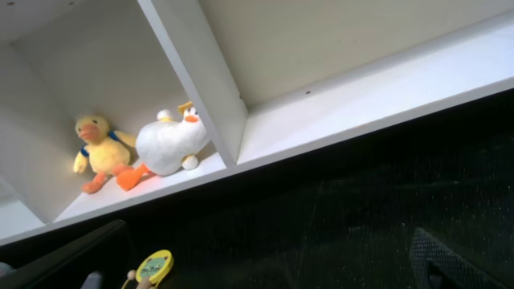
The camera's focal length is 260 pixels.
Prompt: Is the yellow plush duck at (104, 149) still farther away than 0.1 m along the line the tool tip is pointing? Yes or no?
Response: Yes

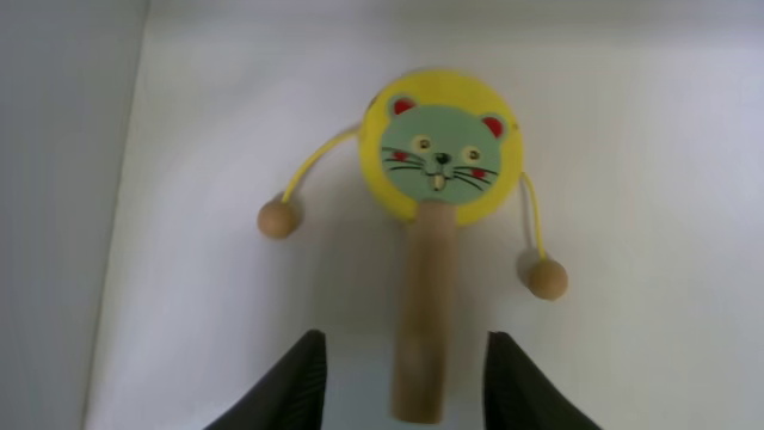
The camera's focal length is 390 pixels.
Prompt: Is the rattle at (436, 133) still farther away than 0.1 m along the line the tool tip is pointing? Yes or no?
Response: No

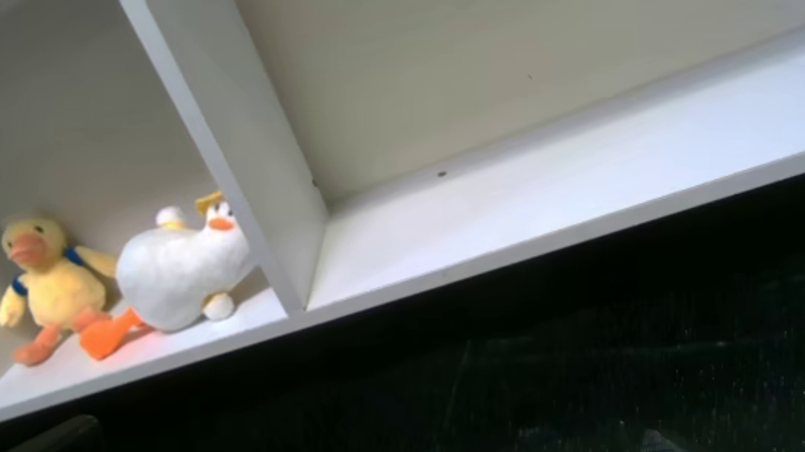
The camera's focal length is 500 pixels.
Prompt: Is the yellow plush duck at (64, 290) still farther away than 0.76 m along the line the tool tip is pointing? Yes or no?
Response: No

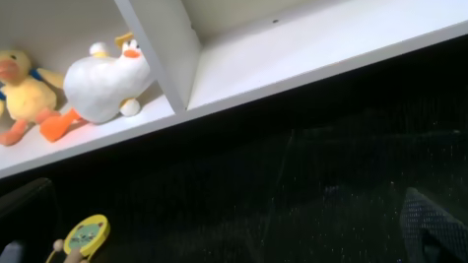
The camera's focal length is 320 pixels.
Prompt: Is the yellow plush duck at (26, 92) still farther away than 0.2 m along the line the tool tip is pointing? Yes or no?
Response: Yes

